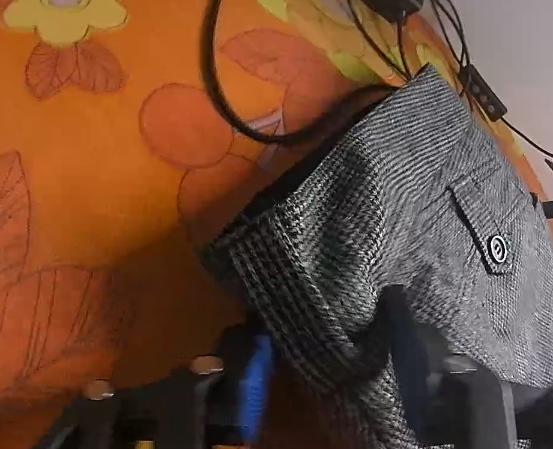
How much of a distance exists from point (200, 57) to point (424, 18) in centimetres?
31.5

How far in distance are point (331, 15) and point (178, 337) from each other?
23.3 cm

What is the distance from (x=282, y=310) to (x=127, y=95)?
10.2cm

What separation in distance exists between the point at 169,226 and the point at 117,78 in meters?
0.066

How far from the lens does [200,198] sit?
0.139 meters

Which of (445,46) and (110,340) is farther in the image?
(445,46)

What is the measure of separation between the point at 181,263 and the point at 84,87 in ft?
0.258

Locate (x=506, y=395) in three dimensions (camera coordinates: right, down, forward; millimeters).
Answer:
(44, 36, 58)

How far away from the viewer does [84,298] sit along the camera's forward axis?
0.343 feet

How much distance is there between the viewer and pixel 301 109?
0.606 feet

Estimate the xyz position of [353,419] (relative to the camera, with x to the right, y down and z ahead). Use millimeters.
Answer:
(22, 62, 103)

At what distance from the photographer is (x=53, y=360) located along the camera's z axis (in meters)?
0.092

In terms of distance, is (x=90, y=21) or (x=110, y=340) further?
(x=90, y=21)

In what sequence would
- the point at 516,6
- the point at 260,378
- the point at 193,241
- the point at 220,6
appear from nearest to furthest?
1. the point at 260,378
2. the point at 193,241
3. the point at 220,6
4. the point at 516,6

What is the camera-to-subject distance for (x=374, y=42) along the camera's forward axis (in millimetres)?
256

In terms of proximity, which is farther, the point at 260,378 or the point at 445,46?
the point at 445,46

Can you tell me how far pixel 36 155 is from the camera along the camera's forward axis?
10.8 cm

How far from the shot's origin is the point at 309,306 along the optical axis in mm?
103

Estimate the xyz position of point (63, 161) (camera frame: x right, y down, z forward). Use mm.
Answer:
(-76, -20, 114)

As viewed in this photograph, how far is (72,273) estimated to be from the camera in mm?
105

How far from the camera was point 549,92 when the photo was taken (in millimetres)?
339

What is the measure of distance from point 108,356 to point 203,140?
9.0 centimetres

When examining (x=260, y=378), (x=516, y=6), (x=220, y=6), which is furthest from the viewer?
(x=516, y=6)
